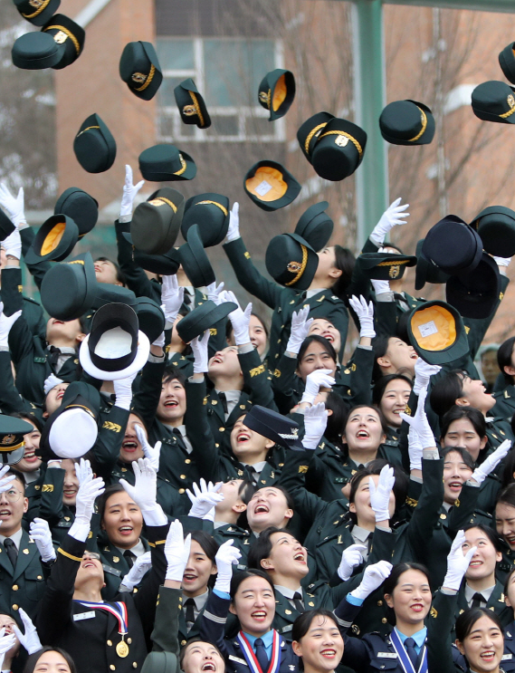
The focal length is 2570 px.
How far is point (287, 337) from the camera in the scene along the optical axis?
15.9 metres

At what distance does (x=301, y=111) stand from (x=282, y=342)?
459 inches

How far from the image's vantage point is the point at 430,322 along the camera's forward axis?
43.9ft

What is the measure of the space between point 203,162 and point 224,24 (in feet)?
14.5

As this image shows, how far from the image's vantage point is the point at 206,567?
38.8ft

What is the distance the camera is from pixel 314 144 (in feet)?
51.6

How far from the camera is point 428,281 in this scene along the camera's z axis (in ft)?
49.9

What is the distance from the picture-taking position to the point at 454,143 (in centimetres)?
2708

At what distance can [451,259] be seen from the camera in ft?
43.2

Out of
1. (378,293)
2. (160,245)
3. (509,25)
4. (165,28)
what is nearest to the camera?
(160,245)

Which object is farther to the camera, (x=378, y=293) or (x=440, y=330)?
(x=378, y=293)

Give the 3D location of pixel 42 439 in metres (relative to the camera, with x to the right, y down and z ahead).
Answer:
(-1.03, 0.49, 12.28)

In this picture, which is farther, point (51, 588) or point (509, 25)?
point (509, 25)

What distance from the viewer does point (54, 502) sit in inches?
486

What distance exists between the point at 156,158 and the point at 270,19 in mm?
14349

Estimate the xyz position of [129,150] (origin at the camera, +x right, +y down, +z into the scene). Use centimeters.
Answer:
(-155, -226, 3129)

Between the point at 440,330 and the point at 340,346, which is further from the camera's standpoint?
the point at 340,346

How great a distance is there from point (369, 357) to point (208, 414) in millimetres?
982

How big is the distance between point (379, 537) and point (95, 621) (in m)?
1.51

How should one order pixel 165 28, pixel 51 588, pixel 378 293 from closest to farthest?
1. pixel 51 588
2. pixel 378 293
3. pixel 165 28

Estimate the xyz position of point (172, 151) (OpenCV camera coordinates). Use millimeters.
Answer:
(-511, -1108, 15426)

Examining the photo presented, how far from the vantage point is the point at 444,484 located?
515 inches

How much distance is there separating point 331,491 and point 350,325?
11.1 meters
